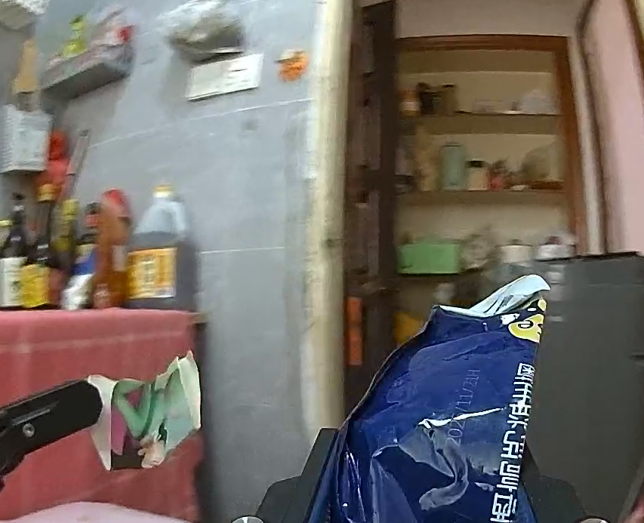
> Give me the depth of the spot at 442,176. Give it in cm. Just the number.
206
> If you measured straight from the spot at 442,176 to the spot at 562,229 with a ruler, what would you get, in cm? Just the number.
60
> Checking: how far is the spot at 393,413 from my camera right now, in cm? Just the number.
10
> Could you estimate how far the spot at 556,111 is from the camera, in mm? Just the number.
1905
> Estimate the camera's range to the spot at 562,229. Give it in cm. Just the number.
189
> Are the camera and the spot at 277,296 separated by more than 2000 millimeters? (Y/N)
N.
